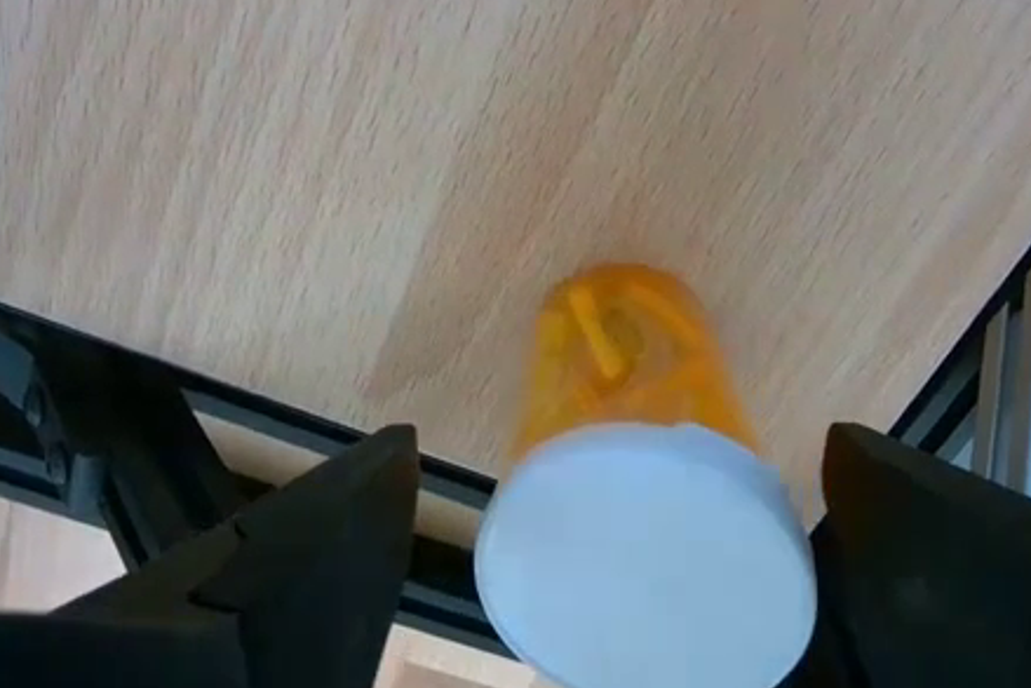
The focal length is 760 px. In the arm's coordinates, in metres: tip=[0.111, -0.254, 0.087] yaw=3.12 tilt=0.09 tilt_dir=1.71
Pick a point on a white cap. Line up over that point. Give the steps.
White cap: pixel (642, 548)
Where the gripper would land: (612, 463)
Offset right in the image ~ 0.003 m
Offset up in the image ~ -0.002 m
Image right, in the arm's axes = (cos(yaw), sin(yaw)) = (cos(3.12), sin(3.12)) = (-1.000, 0.022)
Image up, in the arm's axes = (-sin(yaw), cos(yaw)) = (-0.022, -1.000)
Move = offset right * image right + offset up * image up = 0.003 * (-1.000, 0.022) + (-0.002) * (-0.022, -1.000) = (-0.003, 0.002) m
Goal = tip + move = (0.111, -0.254) + (-0.003, 0.002) = (0.108, -0.252) m
Distance to move = sqrt((-0.003)**2 + 0.002**2) = 0.004 m
Lined up already (within 0.02 m)? 0.004 < 0.02, so yes
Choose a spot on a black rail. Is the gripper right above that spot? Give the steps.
Black rail: pixel (139, 405)
Where the gripper would land: (612, 463)
Offset right in the image ~ -0.100 m
Offset up in the image ~ -0.023 m, after correcting for the viewing angle (in raw pixels, the point is above the landing spot)
Image right, in the arm's axes = (cos(yaw), sin(yaw)) = (cos(3.12), sin(3.12)) = (-1.000, 0.022)
Image up, in the arm's axes = (-sin(yaw), cos(yaw)) = (-0.022, -1.000)
Move = offset right * image right + offset up * image up = -0.100 * (-1.000, 0.022) + (-0.023) * (-0.022, -1.000) = (0.101, 0.021) m
Goal = tip + move = (0.111, -0.254) + (0.101, 0.021) = (0.212, -0.233) m
Distance to move = sqrt(0.101**2 + 0.021**2) = 0.103 m
Lined up (within 0.02 m)? 0.103 >= 0.02, so no
